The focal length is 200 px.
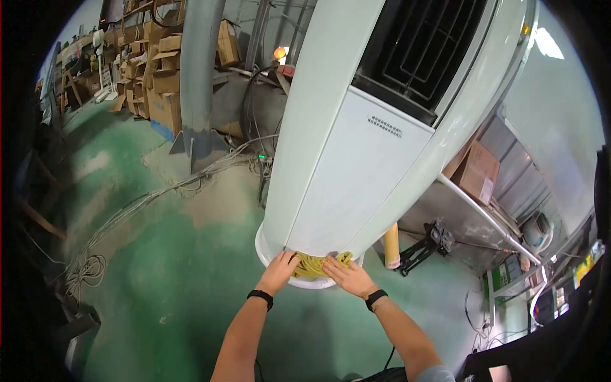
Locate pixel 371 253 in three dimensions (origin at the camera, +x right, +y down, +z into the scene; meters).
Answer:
(0.283, 0.284, 0.889)

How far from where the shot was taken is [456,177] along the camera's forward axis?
2.527ft

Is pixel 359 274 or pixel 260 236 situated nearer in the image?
pixel 359 274

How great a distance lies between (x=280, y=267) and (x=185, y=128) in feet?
2.716

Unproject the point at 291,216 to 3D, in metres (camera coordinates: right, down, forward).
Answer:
(-0.050, 0.051, 0.456)

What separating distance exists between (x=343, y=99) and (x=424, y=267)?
41.07 inches

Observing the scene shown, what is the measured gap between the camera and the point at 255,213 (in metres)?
0.820

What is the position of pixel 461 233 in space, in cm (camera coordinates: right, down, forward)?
(85.7, 22.1, 87.6)

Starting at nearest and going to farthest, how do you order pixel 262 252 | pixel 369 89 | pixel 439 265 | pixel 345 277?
pixel 369 89
pixel 345 277
pixel 262 252
pixel 439 265

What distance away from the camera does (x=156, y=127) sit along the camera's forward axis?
0.980 metres

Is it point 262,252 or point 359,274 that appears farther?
point 262,252

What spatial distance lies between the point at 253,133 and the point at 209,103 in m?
0.292

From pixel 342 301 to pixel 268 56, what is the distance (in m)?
1.292

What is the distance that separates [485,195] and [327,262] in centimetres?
94.5

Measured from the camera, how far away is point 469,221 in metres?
0.862

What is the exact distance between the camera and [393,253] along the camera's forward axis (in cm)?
79.6

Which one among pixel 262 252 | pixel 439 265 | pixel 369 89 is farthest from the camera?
pixel 439 265

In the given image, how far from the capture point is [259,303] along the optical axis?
0.367m

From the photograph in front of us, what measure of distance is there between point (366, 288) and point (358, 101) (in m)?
0.431

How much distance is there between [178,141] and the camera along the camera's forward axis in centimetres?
87.7

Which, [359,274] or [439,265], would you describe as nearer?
[359,274]

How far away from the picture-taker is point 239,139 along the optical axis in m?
1.026

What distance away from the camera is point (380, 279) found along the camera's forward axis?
2.611ft
